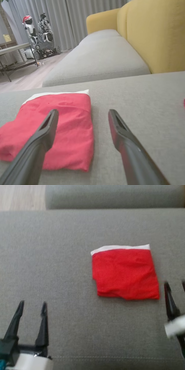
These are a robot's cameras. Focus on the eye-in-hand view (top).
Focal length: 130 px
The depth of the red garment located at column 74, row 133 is 18.5 centimeters.
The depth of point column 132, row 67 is 61.3 centimeters.
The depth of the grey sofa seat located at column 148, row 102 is 26.7 centimeters.
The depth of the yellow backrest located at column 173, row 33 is 47.4 centimeters.
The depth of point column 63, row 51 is 371.1 centimeters.
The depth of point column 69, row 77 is 64.1 centimeters.
